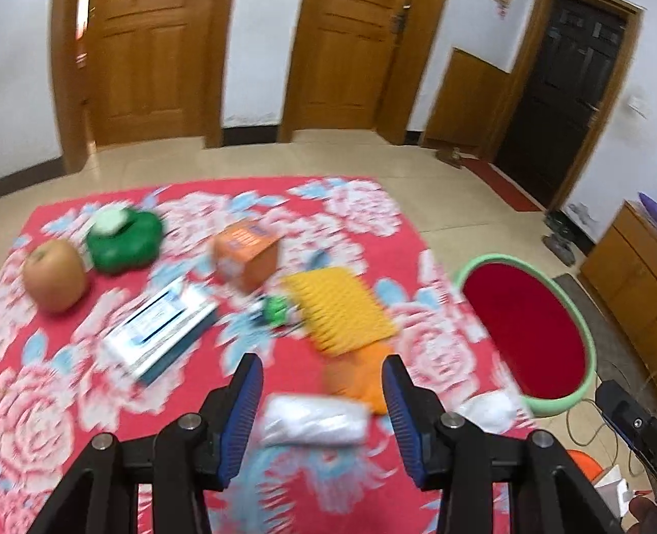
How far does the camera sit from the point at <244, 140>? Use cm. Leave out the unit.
173.8

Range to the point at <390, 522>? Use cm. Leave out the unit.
15.7

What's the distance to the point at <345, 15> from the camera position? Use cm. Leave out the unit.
155.7

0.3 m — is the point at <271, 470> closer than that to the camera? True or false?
True

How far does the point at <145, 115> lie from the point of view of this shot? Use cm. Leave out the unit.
153.7

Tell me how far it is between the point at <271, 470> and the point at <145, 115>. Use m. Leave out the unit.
2.066

